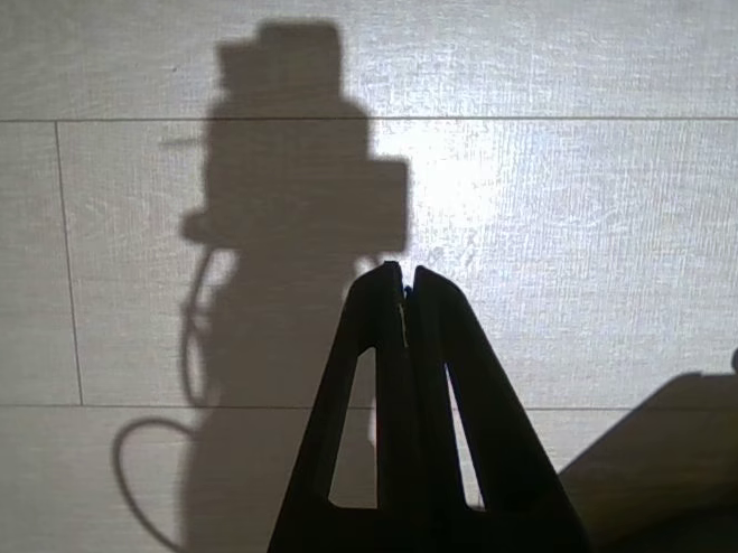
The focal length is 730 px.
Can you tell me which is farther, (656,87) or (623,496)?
(623,496)

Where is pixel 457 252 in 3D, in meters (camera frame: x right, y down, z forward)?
(0.059, -0.016, 0.495)

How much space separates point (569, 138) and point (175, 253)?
0.27 metres

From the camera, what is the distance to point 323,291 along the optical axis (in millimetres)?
497

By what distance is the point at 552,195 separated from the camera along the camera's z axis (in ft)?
1.60

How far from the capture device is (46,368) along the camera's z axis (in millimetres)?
506

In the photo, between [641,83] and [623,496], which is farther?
[623,496]

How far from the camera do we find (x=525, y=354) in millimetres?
508

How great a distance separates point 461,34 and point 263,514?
35.6 cm

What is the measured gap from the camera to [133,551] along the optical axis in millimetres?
534

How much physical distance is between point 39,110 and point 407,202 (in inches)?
9.63

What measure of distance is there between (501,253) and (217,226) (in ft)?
0.62

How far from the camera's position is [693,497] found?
0.53 meters

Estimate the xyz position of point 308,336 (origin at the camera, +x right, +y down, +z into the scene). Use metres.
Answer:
(-0.041, 0.041, 0.503)

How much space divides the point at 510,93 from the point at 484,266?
11.2 cm

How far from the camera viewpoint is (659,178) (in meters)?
0.49

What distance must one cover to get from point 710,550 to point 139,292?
0.41 metres

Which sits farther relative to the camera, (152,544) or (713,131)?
(152,544)

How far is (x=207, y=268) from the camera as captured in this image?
49.3 cm

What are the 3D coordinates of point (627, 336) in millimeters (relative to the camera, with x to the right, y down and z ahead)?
(176, 41, 507)

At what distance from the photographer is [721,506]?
53.0 centimetres
